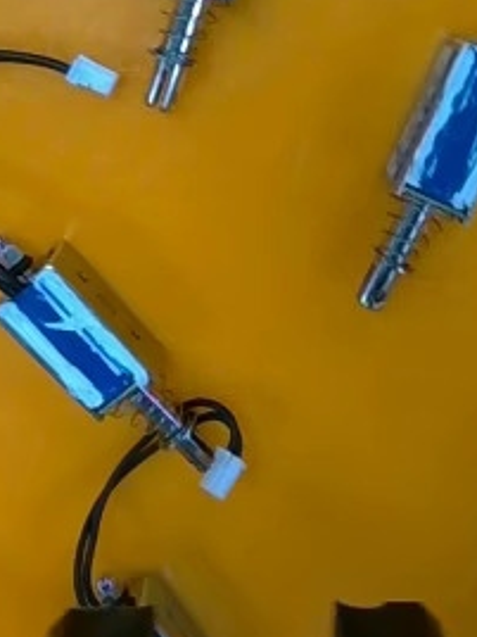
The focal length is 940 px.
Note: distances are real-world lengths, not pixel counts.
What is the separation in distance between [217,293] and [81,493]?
0.053 m

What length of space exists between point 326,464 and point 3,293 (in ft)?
0.244

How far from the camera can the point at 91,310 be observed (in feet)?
0.572

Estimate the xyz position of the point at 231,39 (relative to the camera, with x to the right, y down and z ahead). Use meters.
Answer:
(-0.001, -0.052, 0.169)

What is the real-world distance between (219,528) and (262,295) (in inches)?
2.07

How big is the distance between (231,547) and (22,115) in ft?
0.329

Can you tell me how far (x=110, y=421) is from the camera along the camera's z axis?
0.197 metres

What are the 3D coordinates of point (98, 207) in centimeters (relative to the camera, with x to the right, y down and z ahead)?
(-2.7, -2.2, 18.1)

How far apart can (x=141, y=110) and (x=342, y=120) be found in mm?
38

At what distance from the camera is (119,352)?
177 mm

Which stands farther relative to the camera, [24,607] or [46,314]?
[24,607]

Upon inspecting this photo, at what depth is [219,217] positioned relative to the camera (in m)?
0.181

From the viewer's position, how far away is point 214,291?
0.186 meters

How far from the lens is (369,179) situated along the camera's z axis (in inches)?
6.99

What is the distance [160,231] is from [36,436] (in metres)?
0.051

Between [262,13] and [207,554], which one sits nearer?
[262,13]

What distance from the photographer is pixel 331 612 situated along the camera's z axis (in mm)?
211

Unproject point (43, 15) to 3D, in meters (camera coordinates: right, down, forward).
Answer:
(-0.036, -0.056, 0.169)

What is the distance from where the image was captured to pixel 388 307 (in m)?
0.186

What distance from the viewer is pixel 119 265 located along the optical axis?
18.5cm

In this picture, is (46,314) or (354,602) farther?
(354,602)
